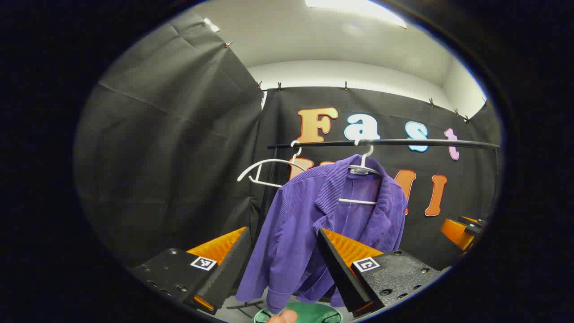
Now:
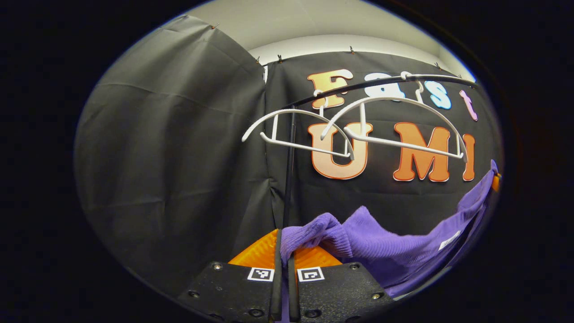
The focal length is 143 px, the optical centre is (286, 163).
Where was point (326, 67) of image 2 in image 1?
[317, 103]
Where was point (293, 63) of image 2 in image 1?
[289, 94]
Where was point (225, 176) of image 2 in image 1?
[215, 190]
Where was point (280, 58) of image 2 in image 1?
[279, 86]
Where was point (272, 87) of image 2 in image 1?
[267, 115]
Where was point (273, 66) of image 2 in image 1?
[272, 93]
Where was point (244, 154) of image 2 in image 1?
[233, 174]
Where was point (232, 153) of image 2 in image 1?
[224, 173]
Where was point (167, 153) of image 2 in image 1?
[174, 167]
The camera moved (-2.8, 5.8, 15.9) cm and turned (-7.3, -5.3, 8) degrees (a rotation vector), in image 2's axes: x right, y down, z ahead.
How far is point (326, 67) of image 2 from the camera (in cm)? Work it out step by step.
Match in image 1: (317, 103)
Lens distortion: too large to triangulate
Depth ≈ 69.9 cm
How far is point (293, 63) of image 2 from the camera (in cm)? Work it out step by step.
Match in image 1: (289, 94)
Lens distortion: too large to triangulate
Depth ≈ 82.4 cm
